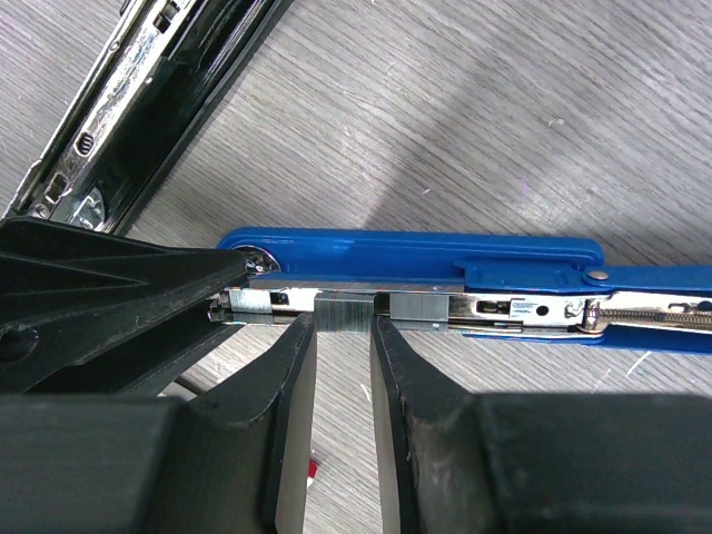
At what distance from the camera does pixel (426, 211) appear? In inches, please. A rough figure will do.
About 6 inches.
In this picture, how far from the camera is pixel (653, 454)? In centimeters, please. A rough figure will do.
About 3 centimeters.
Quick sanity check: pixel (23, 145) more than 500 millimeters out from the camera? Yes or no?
No.
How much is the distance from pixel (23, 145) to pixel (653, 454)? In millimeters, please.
About 246 millimeters.
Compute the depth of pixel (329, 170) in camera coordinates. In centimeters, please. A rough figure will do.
About 17 centimeters.
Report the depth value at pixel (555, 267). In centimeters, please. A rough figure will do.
About 15 centimeters.
